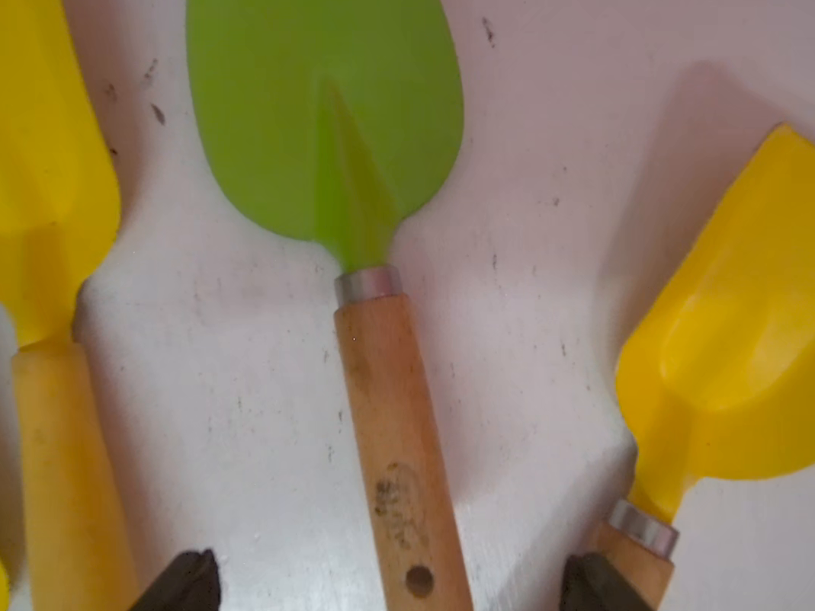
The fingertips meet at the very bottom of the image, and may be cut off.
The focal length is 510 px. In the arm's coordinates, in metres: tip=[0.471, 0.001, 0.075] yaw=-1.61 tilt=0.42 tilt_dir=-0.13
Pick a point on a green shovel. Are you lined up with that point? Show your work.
Green shovel: pixel (323, 73)
Going straight down, the gripper lands at: (398, 498)
Offset right in the picture ≈ -0.022 m
Offset up in the picture ≈ 0.106 m
Picture right, in the arm's axes = (cos(yaw), sin(yaw)) = (cos(-1.61), sin(-1.61)) = (-0.039, -0.999)
Picture up, in the arm's axes = (-sin(yaw), cos(yaw)) = (0.999, -0.039)
Move = offset right * picture right + offset up * picture up = -0.022 * (-0.039, -0.999) + 0.106 * (0.999, -0.039) = (0.107, 0.018) m
Goal = tip + move = (0.471, 0.001) + (0.107, 0.018) = (0.578, 0.019) m
Distance to move = sqrt(0.107^2 + 0.018^2) = 0.109 m
Lined up (within 0.02 m)? 0.109 >= 0.02, so no
